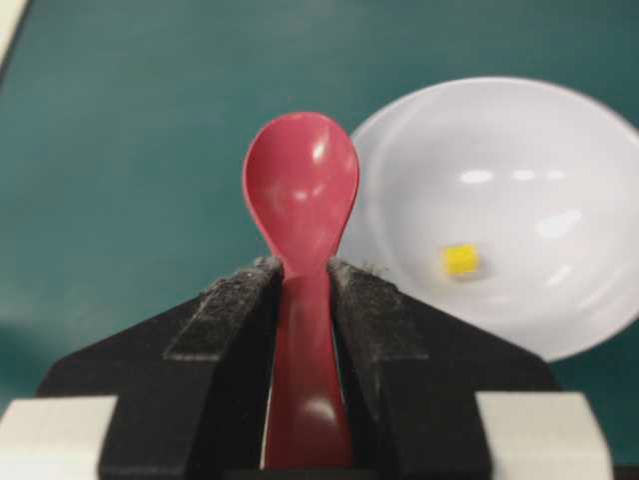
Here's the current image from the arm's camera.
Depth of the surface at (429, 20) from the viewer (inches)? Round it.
about 18 inches
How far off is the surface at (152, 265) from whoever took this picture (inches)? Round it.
about 15 inches
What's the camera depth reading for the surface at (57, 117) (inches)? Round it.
about 18 inches
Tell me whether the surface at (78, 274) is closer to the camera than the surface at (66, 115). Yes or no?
yes
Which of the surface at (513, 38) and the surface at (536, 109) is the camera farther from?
the surface at (513, 38)
